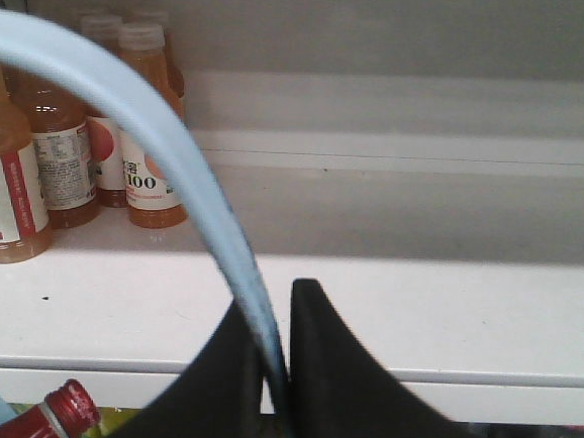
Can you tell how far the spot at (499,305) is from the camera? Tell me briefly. The estimated depth of the spot at (499,305) from the camera is 431 mm.
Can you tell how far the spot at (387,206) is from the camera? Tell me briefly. The estimated depth of the spot at (387,206) from the camera is 566 mm.
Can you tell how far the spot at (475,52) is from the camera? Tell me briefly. The estimated depth of the spot at (475,52) from the camera is 589 mm.
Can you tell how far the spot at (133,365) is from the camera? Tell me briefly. The estimated depth of the spot at (133,365) from the camera is 353 mm.
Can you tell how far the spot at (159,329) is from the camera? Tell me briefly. The estimated depth of the spot at (159,329) from the camera is 363 mm.
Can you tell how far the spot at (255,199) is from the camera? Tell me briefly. The estimated depth of the spot at (255,199) from the camera is 540 mm.
